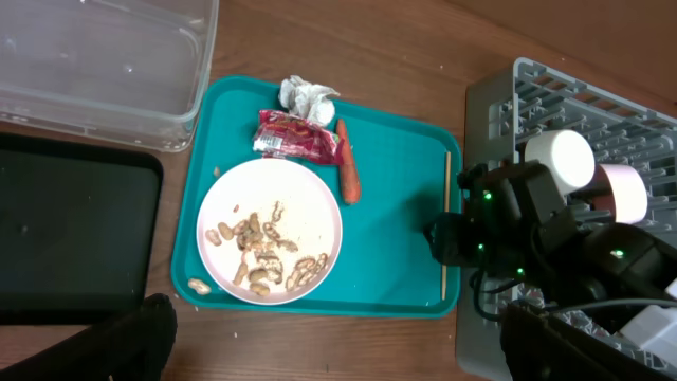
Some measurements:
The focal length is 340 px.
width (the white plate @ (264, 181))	18.6 cm
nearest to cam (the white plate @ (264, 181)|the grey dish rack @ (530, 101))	the white plate
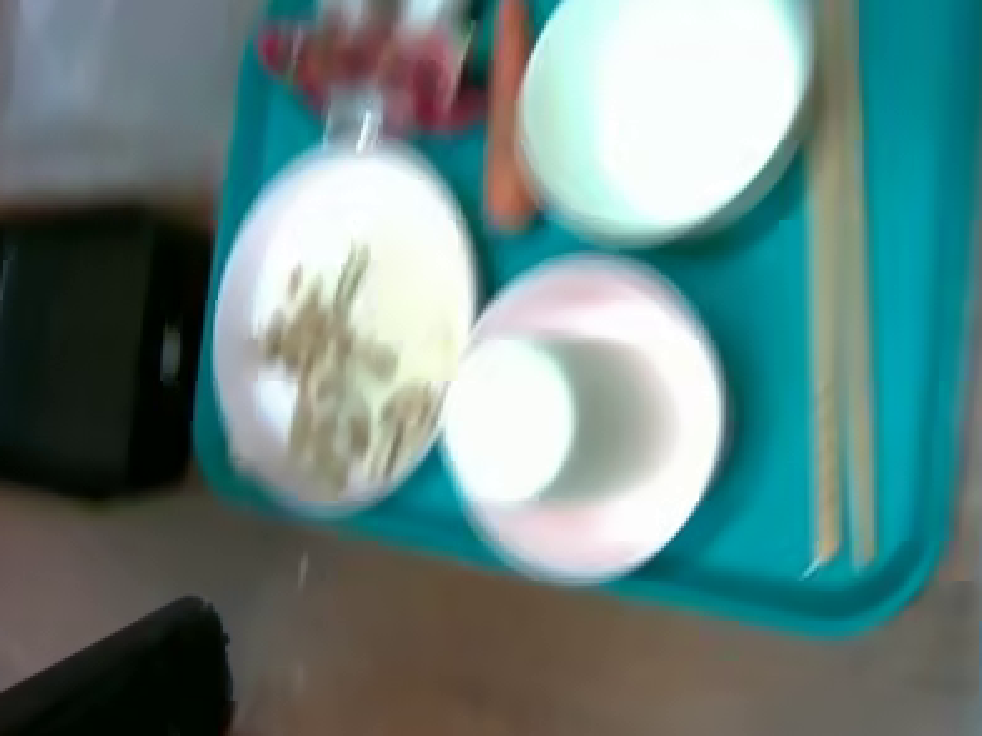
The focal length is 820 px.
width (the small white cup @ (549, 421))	7.5 cm
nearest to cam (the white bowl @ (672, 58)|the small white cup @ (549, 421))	the small white cup
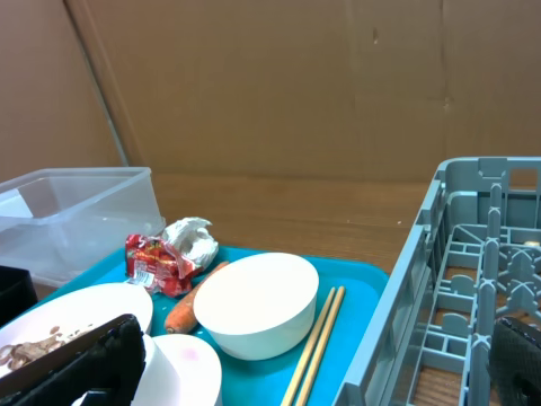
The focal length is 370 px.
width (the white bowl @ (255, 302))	10.9 cm
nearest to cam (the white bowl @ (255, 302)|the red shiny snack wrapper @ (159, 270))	the white bowl
